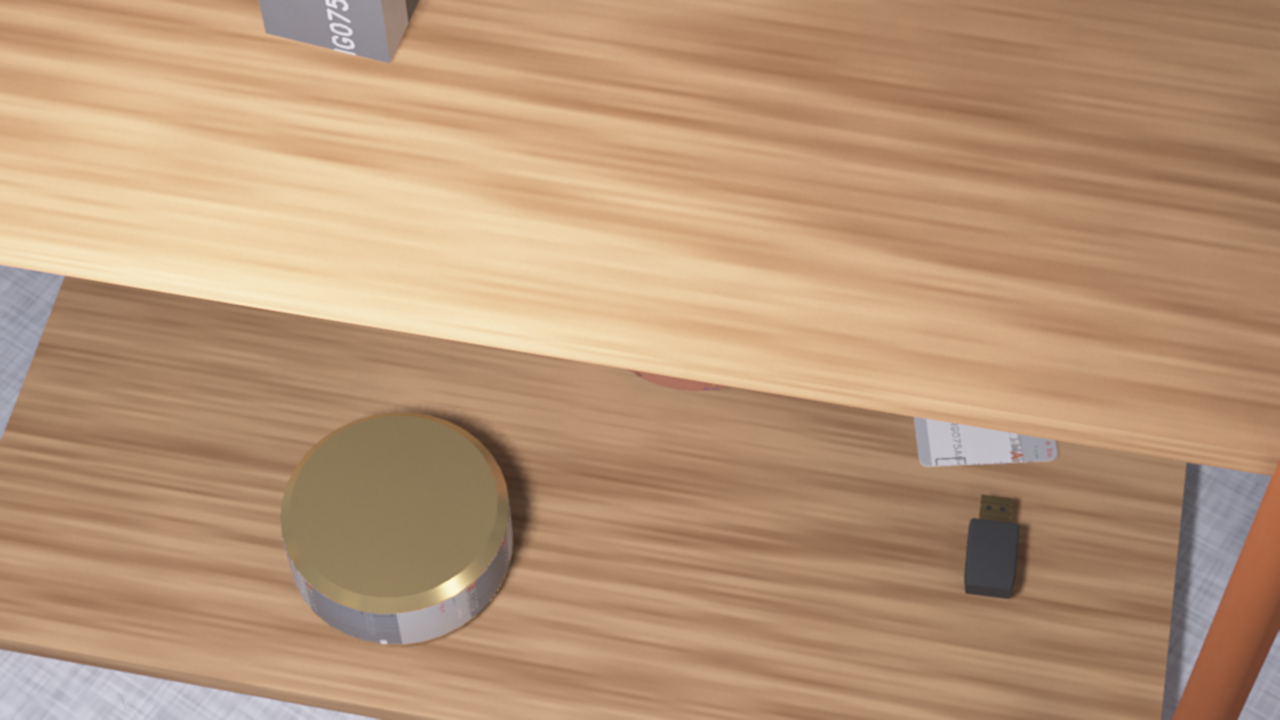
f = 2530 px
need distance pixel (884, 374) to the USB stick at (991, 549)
about 288 millimeters
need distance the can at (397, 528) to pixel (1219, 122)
about 352 millimeters
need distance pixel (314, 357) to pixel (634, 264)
about 337 millimeters
